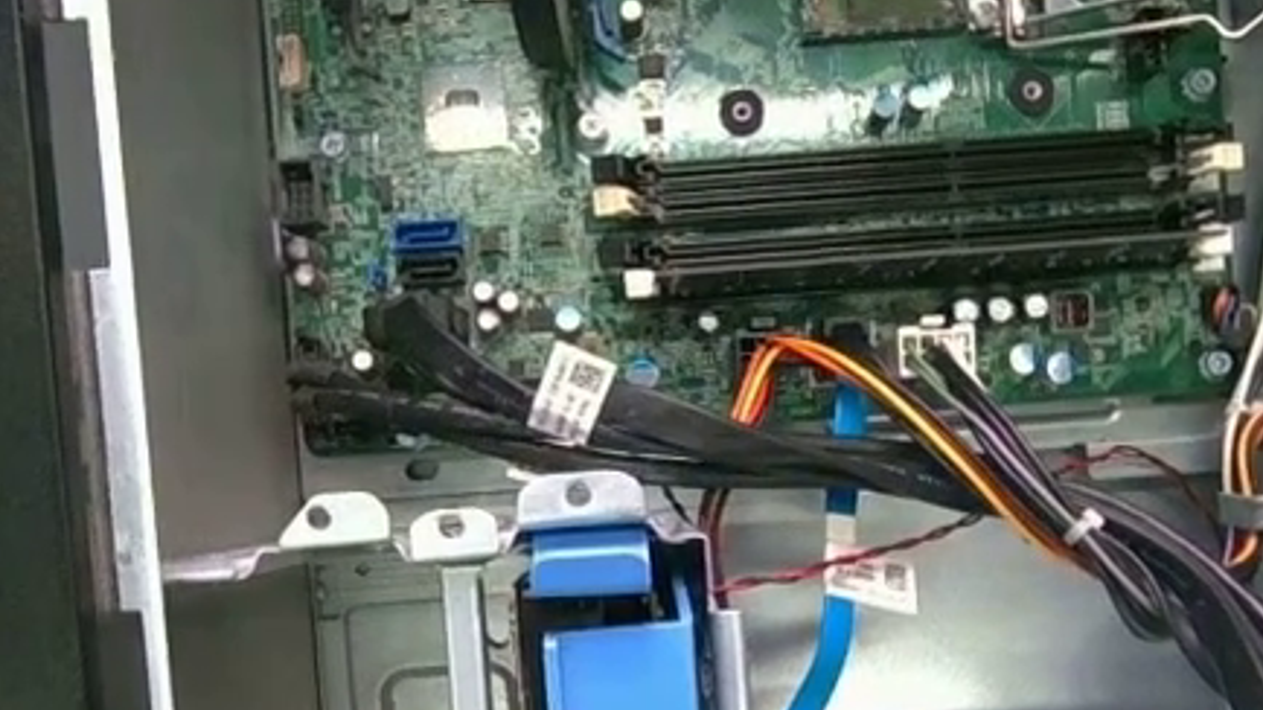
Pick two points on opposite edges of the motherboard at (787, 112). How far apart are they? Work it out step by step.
Real span ≈ 24.5 cm
Endpoints: (275, 112), (1223, 112)
Span in the image = 1223 - 275 = 948 px
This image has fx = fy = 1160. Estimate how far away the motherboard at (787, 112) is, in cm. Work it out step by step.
Distance from the camera = focal length × real span / span in the image = 1160 × 24.5 / 948 = 30.0 cm
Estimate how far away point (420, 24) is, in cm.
29.6
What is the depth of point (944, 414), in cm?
25.8
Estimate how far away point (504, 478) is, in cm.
31.5
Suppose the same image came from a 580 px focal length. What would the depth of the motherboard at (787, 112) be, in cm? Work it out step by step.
Distance from the camera = focal length × real span / span in the image = 580 × 24.5 / 948 = 15.0 cm
